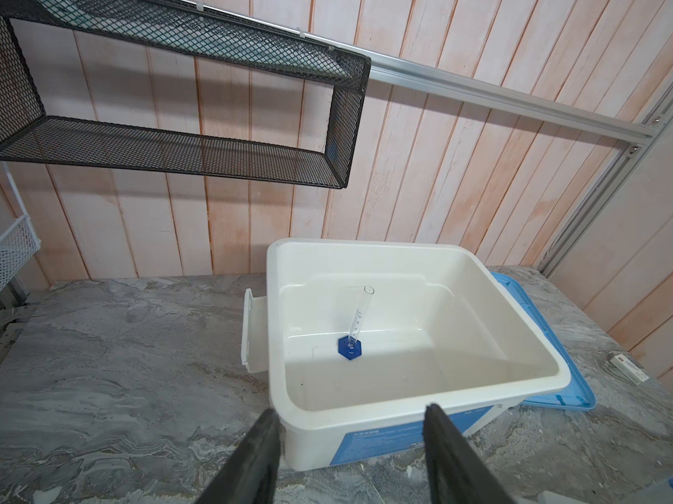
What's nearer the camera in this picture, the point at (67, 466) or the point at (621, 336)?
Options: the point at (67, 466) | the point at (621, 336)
the point at (67, 466)
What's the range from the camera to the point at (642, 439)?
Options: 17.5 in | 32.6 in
17.5 in
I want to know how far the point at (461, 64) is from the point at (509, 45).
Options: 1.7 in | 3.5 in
3.5 in
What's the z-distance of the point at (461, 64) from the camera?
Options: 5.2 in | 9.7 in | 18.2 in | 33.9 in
18.2 in
